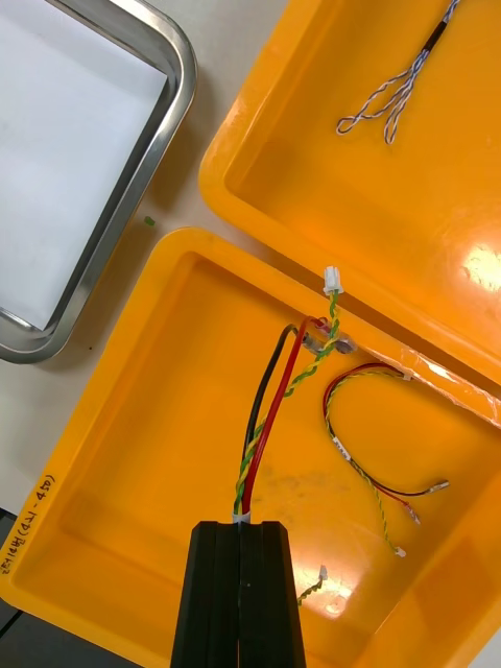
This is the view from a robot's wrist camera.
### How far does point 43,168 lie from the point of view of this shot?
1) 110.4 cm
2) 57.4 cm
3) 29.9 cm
3

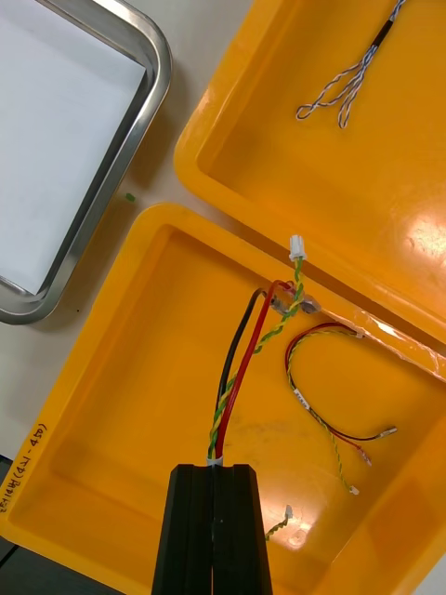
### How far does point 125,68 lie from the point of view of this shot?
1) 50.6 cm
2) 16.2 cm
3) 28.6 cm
3

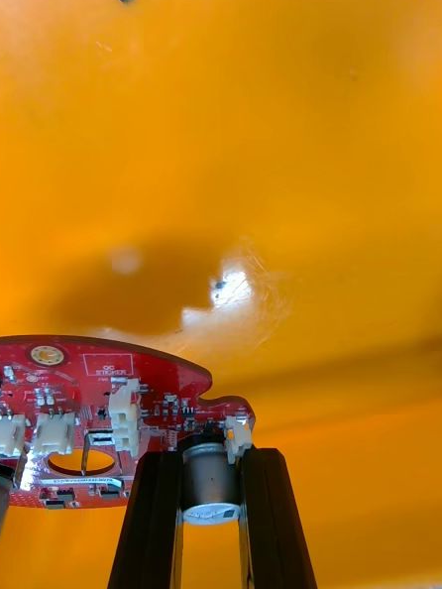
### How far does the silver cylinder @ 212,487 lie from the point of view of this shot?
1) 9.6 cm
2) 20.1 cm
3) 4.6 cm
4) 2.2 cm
1

